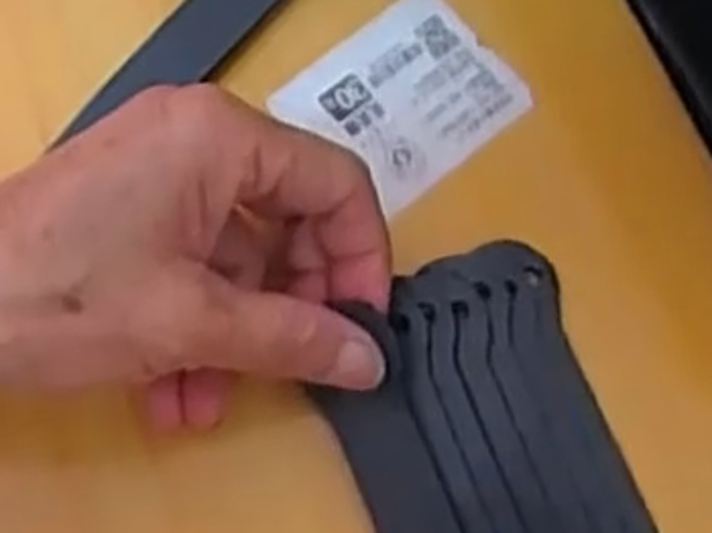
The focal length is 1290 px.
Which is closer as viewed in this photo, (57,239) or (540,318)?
(57,239)

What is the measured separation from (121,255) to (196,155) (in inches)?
1.08

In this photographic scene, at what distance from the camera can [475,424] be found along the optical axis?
0.325 meters

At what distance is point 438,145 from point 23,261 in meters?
0.128

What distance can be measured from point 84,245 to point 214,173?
3.3 cm

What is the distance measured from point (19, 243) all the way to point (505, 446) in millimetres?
131

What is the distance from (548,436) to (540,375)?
16 mm

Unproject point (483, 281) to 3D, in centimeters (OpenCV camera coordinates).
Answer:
(3.3, 0.4, 33.5)

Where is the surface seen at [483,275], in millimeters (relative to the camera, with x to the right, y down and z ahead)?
(33, 2, 335)

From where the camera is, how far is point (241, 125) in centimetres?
29.0

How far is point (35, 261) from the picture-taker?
27.1 centimetres

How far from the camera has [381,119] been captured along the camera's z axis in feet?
1.171

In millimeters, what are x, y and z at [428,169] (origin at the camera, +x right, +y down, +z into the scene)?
(20, -26, 350)

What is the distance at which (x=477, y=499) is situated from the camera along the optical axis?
0.316 meters

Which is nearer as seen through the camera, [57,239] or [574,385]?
[57,239]

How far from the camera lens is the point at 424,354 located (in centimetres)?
32.8

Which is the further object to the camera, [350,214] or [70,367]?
[350,214]

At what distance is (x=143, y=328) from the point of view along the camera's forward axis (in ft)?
0.916

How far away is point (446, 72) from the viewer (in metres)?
0.360

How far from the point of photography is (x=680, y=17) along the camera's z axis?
335 mm
